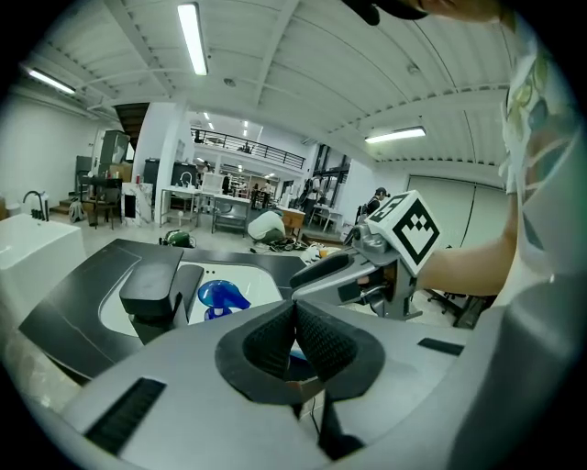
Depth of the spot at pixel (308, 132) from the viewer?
around 315 cm
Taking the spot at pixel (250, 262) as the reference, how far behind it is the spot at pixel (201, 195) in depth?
around 223 cm
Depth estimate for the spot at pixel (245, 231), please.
around 313 cm
